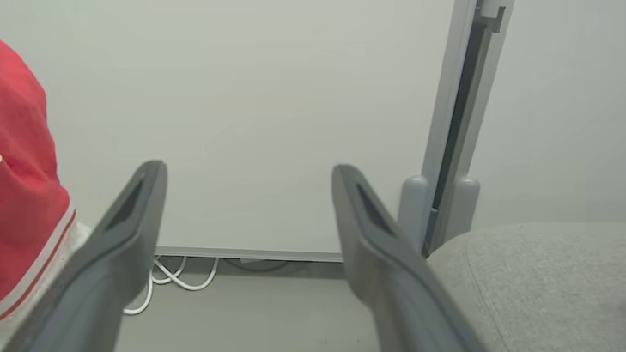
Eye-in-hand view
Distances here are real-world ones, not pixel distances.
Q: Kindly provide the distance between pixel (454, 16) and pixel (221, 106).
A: 14 in
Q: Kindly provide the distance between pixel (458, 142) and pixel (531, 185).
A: 6 in
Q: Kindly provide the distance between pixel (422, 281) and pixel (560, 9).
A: 25 in
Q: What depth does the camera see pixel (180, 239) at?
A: 29 in
